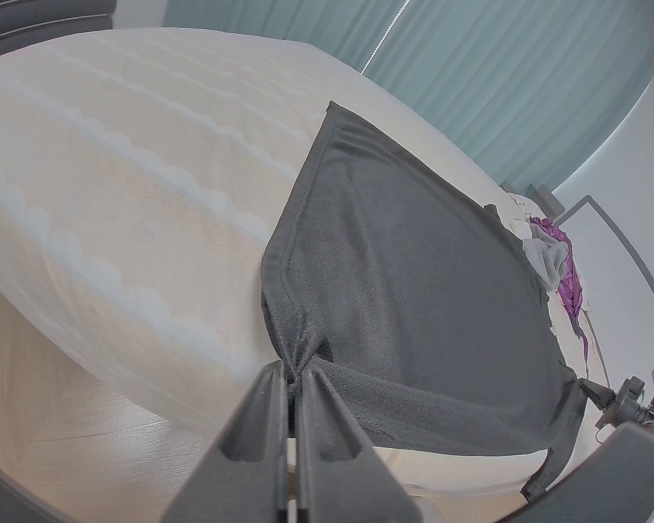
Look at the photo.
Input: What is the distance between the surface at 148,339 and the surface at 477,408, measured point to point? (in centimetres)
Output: ~22.8 centimetres
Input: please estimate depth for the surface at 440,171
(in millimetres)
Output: ~511 millimetres
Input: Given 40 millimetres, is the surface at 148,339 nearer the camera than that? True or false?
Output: false
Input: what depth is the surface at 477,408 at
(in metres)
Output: ~0.160 metres
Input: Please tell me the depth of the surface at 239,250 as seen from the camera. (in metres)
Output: ~0.135 metres
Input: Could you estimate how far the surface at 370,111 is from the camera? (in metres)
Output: ~0.522 metres
